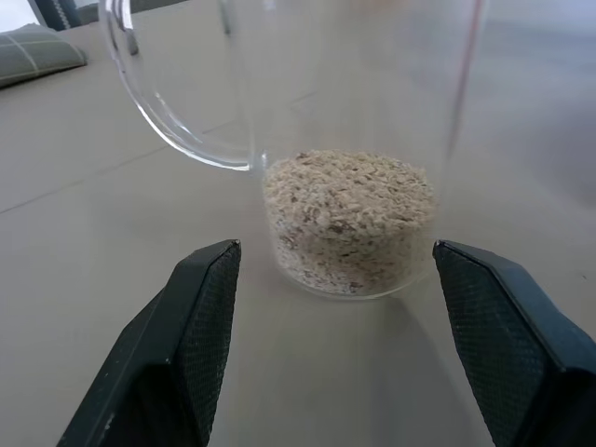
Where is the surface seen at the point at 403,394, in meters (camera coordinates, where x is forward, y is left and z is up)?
(0.084, -0.025, -0.039)

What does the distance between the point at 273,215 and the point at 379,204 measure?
0.105 ft

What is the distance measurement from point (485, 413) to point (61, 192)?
189 millimetres

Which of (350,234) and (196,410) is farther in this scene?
(350,234)

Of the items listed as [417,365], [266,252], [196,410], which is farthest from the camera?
[266,252]

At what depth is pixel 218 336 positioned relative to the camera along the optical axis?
81 mm

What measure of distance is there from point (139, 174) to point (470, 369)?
0.523 feet

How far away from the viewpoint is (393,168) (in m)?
0.123

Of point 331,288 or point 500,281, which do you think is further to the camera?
point 331,288

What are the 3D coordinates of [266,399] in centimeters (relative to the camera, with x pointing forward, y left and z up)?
(8.3, 0.7, -4.0)

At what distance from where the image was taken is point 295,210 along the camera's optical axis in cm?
10.5

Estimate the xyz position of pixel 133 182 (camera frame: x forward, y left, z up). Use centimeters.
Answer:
(17.0, 7.6, 2.0)

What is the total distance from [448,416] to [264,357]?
4.4 cm

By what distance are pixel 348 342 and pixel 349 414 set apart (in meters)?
0.019

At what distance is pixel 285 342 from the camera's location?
98mm

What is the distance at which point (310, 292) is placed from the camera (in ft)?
0.362

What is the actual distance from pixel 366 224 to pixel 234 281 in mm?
40

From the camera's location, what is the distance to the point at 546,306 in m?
0.064

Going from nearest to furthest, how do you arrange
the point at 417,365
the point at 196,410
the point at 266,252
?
the point at 196,410, the point at 417,365, the point at 266,252

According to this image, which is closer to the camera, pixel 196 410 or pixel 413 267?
pixel 196 410

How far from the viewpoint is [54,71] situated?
13.08 inches

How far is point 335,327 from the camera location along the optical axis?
0.332 feet

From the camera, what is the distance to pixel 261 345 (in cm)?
9.5
